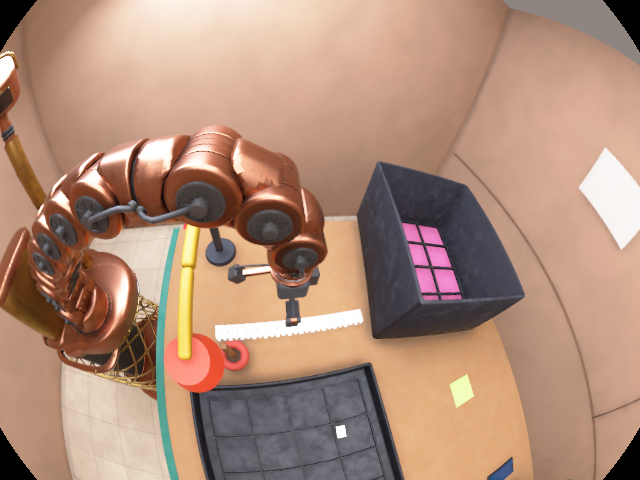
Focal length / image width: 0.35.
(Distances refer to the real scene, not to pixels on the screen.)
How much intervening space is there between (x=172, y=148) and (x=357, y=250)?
80.6cm

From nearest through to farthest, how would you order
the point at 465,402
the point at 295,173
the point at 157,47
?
the point at 295,173
the point at 465,402
the point at 157,47

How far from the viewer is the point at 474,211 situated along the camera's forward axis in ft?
2.656

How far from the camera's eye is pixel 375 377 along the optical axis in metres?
0.544

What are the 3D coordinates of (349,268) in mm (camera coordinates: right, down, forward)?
(112, 108, 837)

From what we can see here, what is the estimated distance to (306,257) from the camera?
26.2 cm

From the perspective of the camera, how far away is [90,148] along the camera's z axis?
883mm

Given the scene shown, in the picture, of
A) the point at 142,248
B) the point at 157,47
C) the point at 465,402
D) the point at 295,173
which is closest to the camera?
the point at 295,173

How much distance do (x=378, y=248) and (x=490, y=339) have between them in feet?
2.255

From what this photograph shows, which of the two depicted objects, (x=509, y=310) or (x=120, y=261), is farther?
(x=509, y=310)

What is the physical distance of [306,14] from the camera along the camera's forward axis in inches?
29.10

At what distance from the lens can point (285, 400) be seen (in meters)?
0.498

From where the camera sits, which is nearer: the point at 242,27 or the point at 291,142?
the point at 242,27

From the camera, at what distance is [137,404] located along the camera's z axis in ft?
2.564

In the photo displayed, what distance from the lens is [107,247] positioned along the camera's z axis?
1382 millimetres

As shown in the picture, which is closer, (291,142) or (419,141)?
(291,142)

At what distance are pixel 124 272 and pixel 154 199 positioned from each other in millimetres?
633

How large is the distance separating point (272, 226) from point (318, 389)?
55.7cm

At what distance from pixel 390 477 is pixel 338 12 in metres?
1.957

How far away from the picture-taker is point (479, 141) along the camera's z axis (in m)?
1.337

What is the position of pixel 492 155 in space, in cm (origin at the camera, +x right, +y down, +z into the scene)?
(129.9, -63.6, 124.7)

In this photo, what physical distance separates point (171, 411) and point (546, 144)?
86.00 inches

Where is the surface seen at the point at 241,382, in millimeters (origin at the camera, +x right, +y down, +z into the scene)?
(-223, 406, 520)
